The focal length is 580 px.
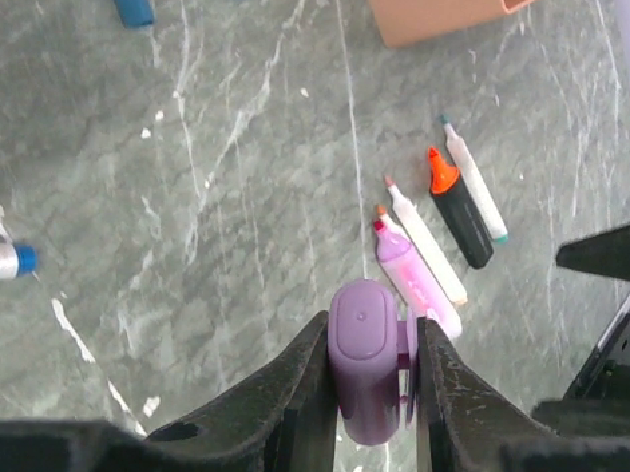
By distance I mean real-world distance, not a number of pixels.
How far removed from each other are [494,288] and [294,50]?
236 millimetres

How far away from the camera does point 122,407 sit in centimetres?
26.3

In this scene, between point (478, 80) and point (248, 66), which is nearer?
point (248, 66)

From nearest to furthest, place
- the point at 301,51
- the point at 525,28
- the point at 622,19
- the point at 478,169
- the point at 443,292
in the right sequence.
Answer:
the point at 301,51 → the point at 443,292 → the point at 478,169 → the point at 525,28 → the point at 622,19

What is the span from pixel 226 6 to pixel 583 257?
8.52 inches

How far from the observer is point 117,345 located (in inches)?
10.31

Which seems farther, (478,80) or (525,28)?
(525,28)

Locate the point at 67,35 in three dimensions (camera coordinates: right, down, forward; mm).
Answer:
(-98, -80, 252)

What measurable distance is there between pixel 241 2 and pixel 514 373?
13.46 inches

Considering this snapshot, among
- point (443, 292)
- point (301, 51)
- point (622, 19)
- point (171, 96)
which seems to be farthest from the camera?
point (622, 19)

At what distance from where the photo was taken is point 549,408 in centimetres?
23.3

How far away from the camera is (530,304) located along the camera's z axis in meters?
0.469

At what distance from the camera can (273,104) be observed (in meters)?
0.312

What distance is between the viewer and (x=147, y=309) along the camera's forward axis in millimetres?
271

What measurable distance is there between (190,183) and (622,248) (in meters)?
0.209

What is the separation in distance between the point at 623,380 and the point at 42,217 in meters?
0.509

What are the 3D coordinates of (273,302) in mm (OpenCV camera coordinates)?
(-21, 36, 311)

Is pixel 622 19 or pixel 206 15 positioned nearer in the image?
pixel 206 15

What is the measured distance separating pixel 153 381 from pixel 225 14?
0.584 feet

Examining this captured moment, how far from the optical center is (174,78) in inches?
11.01

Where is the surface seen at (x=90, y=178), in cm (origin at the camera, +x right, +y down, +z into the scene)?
(-9.1, -2.3, 25.7)

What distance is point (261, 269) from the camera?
30.7 centimetres

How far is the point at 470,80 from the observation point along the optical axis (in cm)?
41.7
